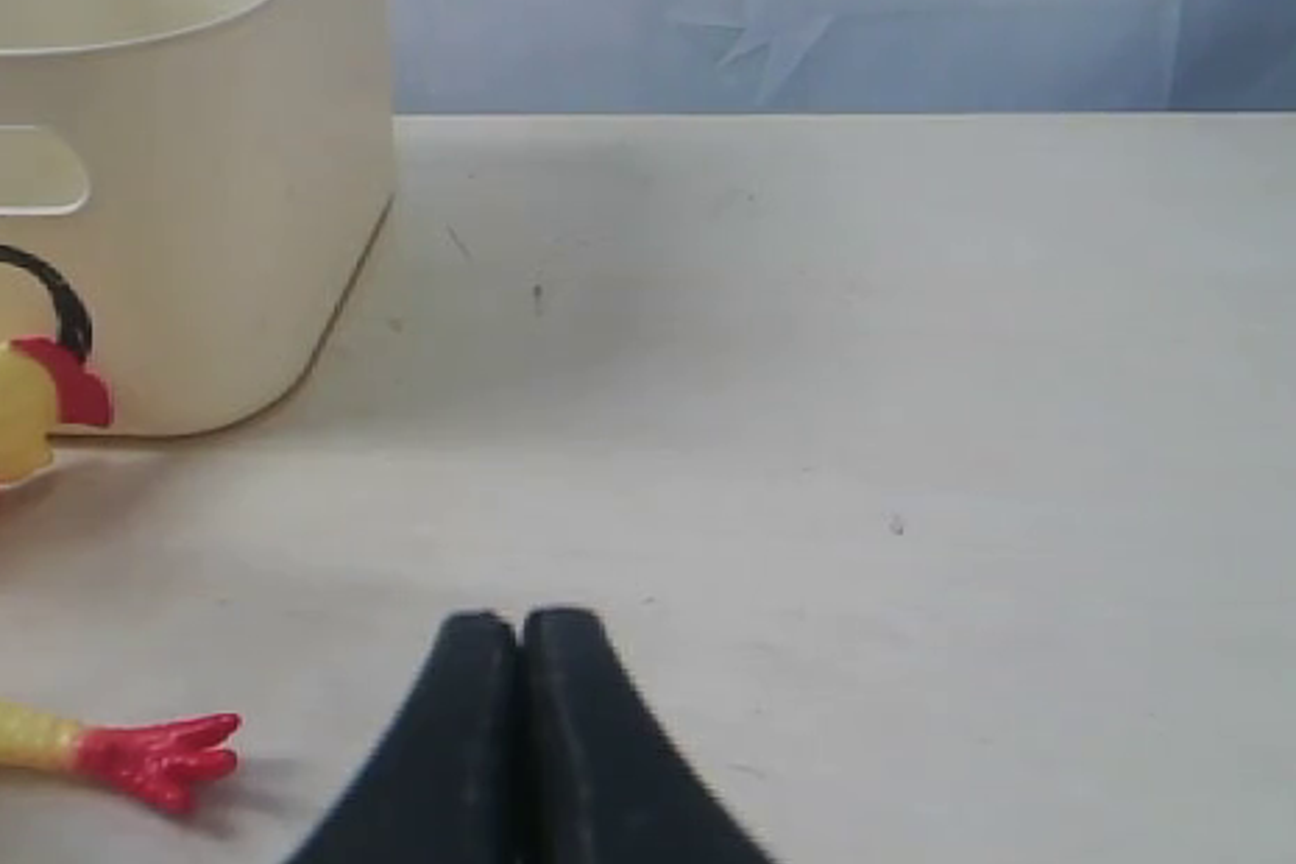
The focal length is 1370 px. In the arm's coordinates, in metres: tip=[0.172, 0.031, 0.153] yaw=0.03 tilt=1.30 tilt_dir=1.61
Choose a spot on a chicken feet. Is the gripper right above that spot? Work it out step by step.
Chicken feet: pixel (157, 759)
Going straight down, the gripper lands: below the image
Error right in the image ≈ -0.091 m
Error up in the image ≈ 0.133 m
Image right, in the arm's axes = (cos(yaw), sin(yaw)) = (cos(0.03), sin(0.03)) = (1.000, 0.030)
Image up, in the arm's axes = (-sin(yaw), cos(yaw)) = (-0.030, 1.000)
Move = error right × image right + error up × image up = -0.091 × (1.000, 0.030) + 0.133 × (-0.030, 1.000) = (-0.095, 0.130) m
Goal = tip + move = (0.172, 0.031) + (-0.095, 0.130) = (0.077, 0.161) m
Distance to move = √((-0.095)² + 0.130²) = 0.161 m
Lined up (within 0.02 m)? 0.161 ≥ 0.02, so no
